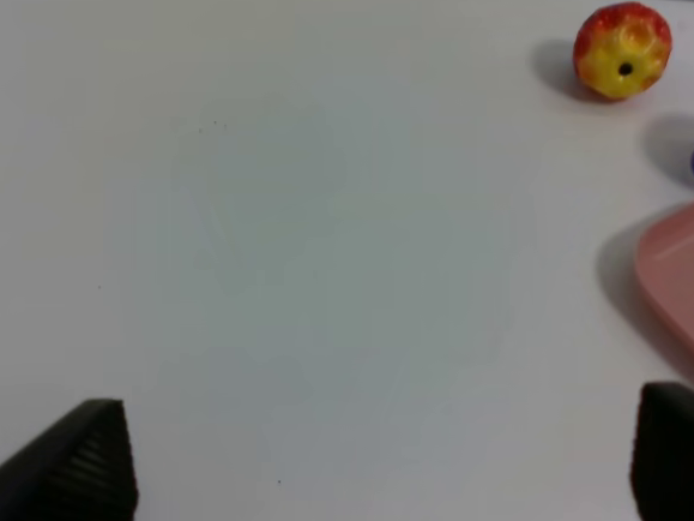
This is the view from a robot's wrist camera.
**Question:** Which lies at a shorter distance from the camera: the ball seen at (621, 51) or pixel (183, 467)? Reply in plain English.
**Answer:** Between pixel (183, 467) and the ball seen at (621, 51), the nearer to the camera turns out to be pixel (183, 467).

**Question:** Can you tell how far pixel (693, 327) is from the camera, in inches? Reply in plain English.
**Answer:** The distance between the lens and pixel (693, 327) is 17.0 inches.

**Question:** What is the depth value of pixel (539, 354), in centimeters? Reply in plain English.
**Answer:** In camera coordinates, pixel (539, 354) has a depth of 41.0 centimeters.

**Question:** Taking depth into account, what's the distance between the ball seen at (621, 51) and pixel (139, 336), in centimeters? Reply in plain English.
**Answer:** The 3D distance between the ball seen at (621, 51) and pixel (139, 336) comes to 35.9 centimeters.

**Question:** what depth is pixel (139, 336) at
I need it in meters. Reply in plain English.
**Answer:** From the viewpoint of this photo, pixel (139, 336) is 0.395 meters away.

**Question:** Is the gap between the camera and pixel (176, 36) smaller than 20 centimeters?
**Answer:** No.

